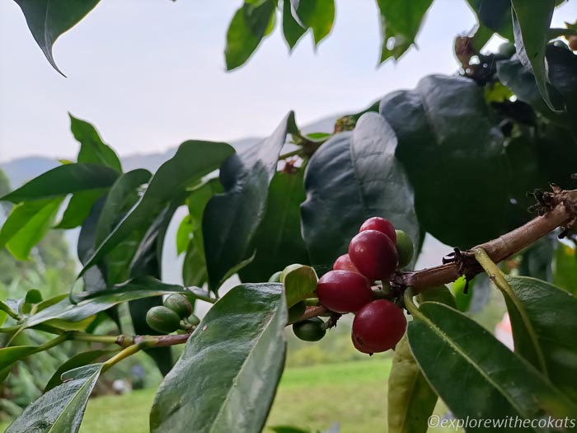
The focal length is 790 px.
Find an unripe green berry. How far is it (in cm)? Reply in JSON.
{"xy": [404, 248], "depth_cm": 23.8}
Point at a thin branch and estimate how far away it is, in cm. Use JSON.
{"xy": [494, 247], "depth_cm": 22.5}
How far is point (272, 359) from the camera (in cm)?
18.7
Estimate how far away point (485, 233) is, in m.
0.298
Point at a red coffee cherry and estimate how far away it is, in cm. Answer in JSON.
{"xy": [344, 291], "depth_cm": 21.9}
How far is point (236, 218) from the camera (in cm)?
29.9
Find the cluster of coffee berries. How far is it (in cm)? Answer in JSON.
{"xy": [358, 289], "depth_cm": 22.0}
